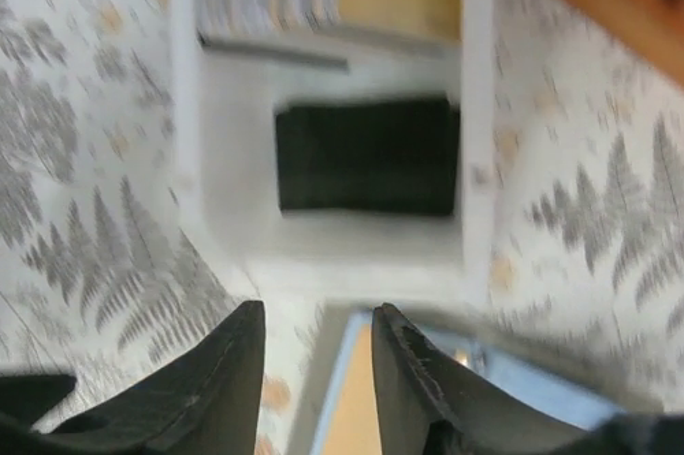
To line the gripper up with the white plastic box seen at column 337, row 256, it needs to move 0.8 cm right.
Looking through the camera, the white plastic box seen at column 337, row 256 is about 25.9 cm away.
